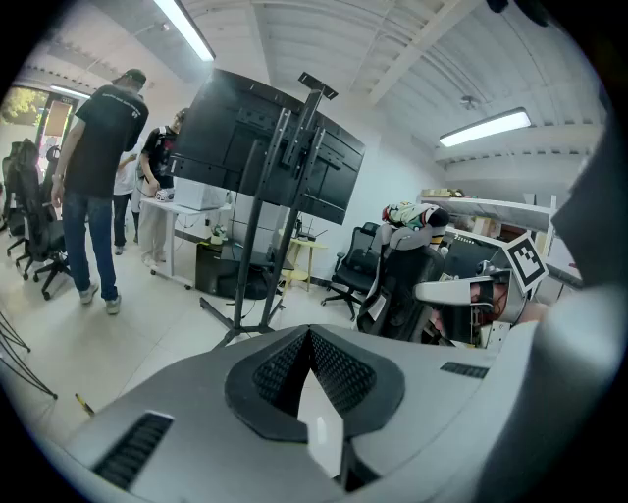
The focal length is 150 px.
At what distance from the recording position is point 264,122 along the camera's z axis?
23.98 inches

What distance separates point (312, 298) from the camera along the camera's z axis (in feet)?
6.17

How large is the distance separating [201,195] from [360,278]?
1894 millimetres

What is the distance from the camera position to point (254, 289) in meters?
1.46

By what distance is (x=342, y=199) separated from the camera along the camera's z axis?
1.09 metres

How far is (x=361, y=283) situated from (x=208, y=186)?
5.983 feet

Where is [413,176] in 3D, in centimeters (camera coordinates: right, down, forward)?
(179.3, -128.2, 218.7)

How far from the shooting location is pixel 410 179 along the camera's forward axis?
7.169 ft

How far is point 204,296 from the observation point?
1216 mm

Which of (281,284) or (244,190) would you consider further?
(281,284)

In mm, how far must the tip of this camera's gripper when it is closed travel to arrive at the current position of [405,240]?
697

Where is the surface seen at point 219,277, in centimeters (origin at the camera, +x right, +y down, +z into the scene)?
(-87.1, 27.3, 123.8)

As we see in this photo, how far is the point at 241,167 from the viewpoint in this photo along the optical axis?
0.71m

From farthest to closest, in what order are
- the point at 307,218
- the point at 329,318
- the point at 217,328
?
the point at 307,218, the point at 329,318, the point at 217,328

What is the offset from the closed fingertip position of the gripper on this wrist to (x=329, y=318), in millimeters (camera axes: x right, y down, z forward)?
(178, 744, 1466)

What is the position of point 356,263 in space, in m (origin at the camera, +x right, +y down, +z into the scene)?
(0.615, 0.216, 2.020)

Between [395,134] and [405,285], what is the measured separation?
8.341 feet

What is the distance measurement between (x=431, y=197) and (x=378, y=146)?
3.919ft

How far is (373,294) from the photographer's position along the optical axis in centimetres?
109.9

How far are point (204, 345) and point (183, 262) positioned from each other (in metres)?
1.24

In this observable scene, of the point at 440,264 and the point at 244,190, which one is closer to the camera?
the point at 440,264

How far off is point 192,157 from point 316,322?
1.67m

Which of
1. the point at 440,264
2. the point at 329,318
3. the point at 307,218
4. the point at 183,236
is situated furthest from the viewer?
the point at 183,236

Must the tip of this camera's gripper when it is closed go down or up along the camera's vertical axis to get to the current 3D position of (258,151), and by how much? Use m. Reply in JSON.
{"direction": "up", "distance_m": 0.579}

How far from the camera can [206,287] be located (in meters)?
1.24

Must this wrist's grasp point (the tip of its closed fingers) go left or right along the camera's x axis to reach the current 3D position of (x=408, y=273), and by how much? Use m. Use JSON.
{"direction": "right", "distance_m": 0.532}

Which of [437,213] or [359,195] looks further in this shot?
[359,195]
